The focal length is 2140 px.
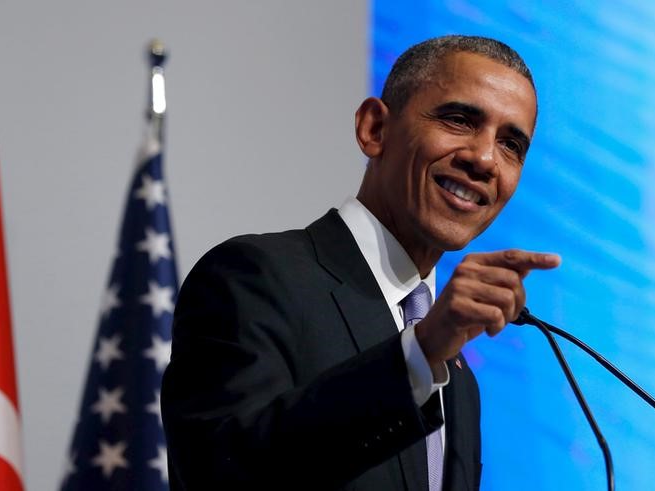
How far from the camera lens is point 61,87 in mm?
6124

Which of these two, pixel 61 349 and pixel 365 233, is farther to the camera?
pixel 61 349

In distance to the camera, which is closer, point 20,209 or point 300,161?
point 20,209

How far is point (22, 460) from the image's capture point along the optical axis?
16.2ft

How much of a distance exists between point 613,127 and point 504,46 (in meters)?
2.90

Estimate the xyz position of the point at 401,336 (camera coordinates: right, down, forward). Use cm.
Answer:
(9, 11, 266)

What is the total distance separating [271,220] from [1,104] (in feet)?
4.11

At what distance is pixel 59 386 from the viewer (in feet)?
19.4

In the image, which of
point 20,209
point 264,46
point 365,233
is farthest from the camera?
point 264,46

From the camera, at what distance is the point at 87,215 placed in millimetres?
6113

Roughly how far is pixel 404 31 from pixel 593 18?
631mm

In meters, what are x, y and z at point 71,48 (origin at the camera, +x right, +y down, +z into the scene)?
(-0.74, -0.57, 6.20)

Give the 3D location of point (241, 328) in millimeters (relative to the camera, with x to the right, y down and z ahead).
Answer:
(-122, 117, 3021)

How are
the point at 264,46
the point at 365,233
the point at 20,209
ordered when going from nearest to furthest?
the point at 365,233 < the point at 20,209 < the point at 264,46

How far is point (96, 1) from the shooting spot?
6351 mm

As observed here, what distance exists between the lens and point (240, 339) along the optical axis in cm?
299

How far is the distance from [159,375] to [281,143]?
1651 millimetres

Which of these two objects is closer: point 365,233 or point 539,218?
point 365,233

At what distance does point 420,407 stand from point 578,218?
13.6 ft

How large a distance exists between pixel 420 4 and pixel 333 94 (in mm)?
430

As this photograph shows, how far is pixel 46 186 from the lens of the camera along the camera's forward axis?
598 centimetres

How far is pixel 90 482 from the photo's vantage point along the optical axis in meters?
5.38

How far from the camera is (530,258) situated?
2429 mm
